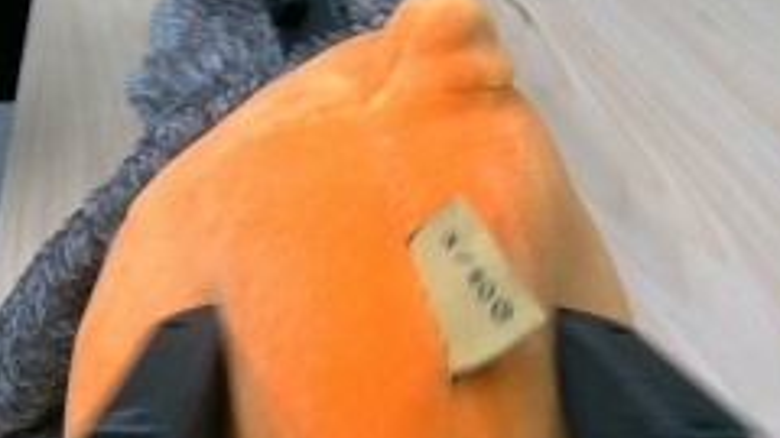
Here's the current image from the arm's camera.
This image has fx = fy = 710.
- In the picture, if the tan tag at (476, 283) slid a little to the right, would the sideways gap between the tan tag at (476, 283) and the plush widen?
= yes
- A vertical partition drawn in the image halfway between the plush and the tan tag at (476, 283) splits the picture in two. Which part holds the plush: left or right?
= left
